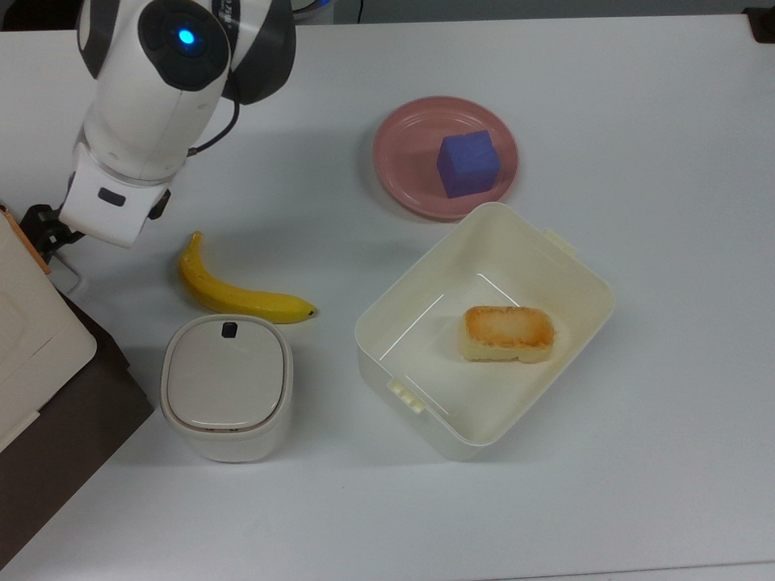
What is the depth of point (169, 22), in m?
0.513
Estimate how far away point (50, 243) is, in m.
0.716
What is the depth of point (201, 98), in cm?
52.7
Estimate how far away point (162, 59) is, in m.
0.505
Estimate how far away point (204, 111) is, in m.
0.544
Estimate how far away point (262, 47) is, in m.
0.612
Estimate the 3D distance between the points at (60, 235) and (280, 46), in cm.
29.1
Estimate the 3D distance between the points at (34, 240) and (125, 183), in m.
0.144
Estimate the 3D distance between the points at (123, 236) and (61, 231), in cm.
14.5
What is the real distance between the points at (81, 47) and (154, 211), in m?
0.221
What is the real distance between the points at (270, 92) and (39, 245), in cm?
26.8
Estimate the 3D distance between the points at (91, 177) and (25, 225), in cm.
13.6
